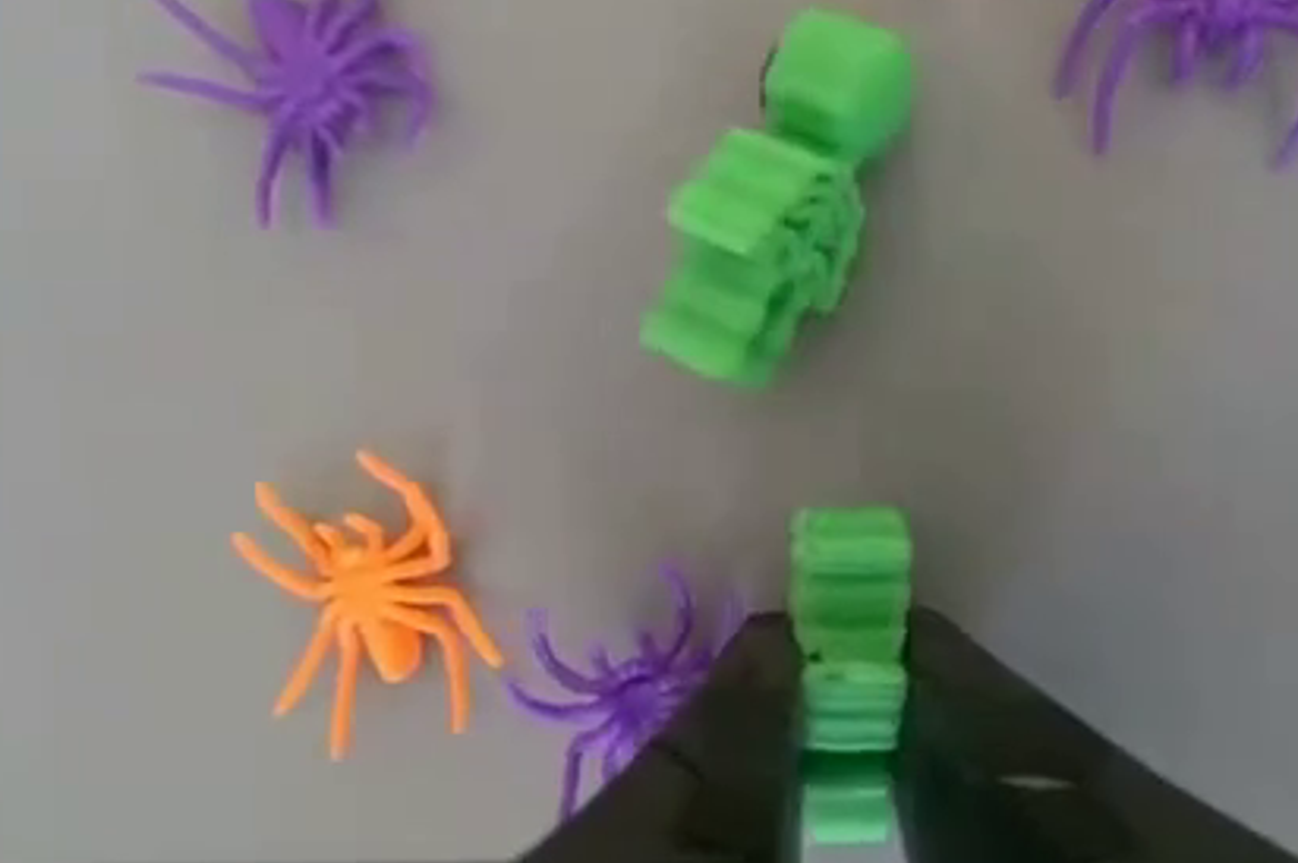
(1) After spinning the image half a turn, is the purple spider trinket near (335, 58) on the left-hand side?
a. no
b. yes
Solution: a
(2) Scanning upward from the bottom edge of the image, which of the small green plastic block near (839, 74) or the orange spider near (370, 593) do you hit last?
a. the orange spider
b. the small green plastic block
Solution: b
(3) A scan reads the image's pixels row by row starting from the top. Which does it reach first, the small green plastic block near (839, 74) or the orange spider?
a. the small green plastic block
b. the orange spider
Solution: a
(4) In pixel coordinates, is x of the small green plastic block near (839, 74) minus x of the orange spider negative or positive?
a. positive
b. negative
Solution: a
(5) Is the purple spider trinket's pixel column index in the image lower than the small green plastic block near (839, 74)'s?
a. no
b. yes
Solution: b
